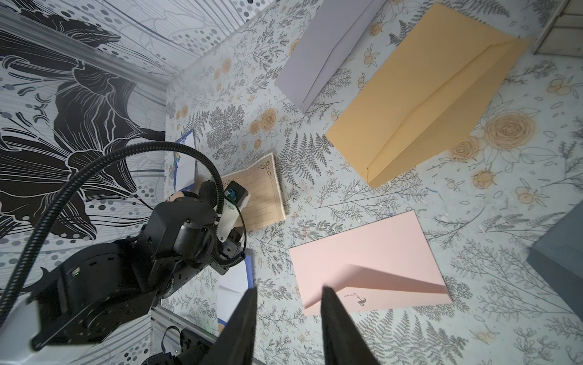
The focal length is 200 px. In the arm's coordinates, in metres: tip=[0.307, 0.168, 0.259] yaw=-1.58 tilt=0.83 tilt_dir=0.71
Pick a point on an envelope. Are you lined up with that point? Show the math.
Envelope: pixel (416, 110)
Spot straight below the gripper: (390, 240)
Gap right in the image ≈ 0.042 m
Gap up in the image ≈ 0.166 m
Image right, in the arm's axes = (cos(yaw), sin(yaw)) = (cos(-1.58), sin(-1.58)) = (-0.009, -1.000)
Image up, in the arm's axes = (-sin(yaw), cos(yaw)) = (1.000, -0.009)
Move = gap right · image right + gap up · image up = 0.042 · (-0.009, -1.000) + 0.166 · (1.000, -0.009) = (0.166, -0.043) m
Goal = tip + move = (0.307, 0.168) + (0.166, -0.043) = (0.473, 0.125) m
Length of the move = √(0.166² + (-0.043)²) = 0.171 m
Lined up (within 0.02 m)? 0.171 ≥ 0.02, so no
